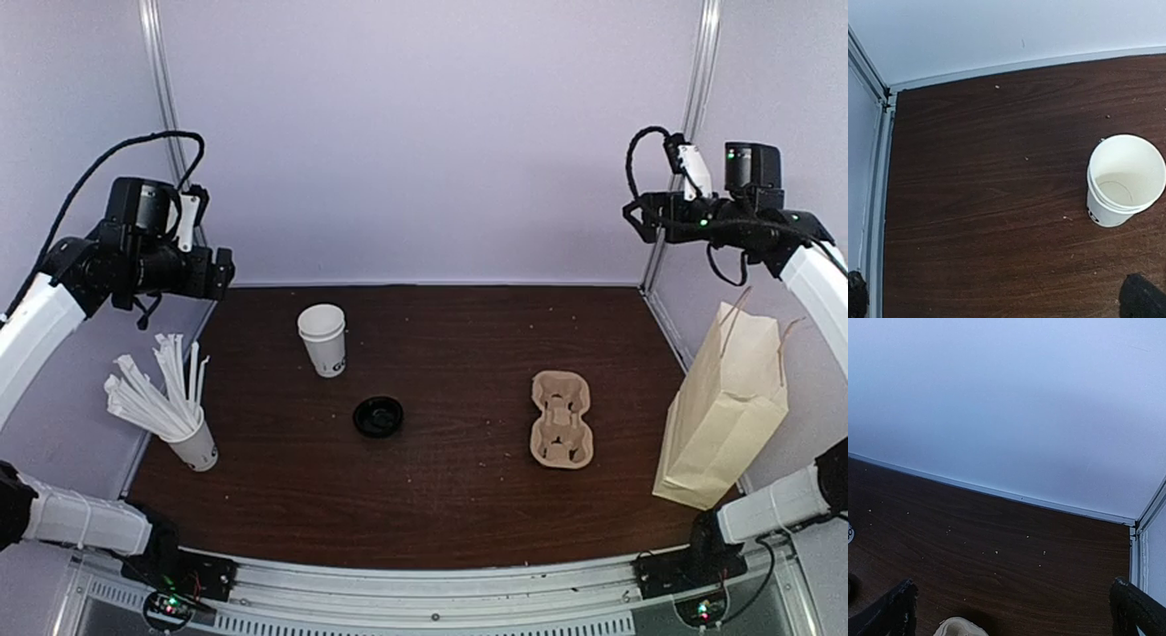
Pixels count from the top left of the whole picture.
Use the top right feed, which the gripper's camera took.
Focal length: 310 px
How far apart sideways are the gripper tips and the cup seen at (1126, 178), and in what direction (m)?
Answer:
Should be 0.177 metres to the right.
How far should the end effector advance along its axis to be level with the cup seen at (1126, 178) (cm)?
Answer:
26.1 centimetres along the approach axis.
